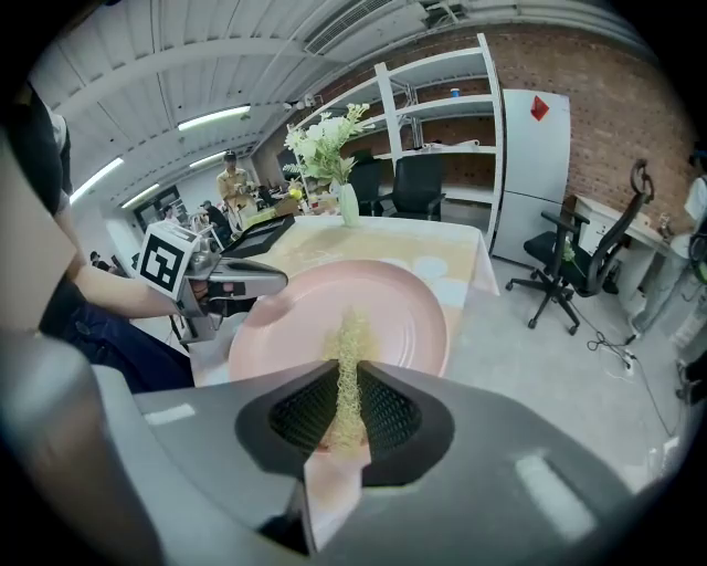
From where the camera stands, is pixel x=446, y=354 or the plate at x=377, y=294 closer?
Pixel x=446, y=354.
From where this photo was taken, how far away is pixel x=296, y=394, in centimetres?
About 6.3 centimetres.
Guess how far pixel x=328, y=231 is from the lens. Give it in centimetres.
About 51.4 centimetres.
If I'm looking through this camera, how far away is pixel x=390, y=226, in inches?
About 17.6 inches.
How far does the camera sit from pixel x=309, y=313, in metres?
About 0.239 metres.
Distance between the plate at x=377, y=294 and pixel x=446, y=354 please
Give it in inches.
About 5.1 inches.
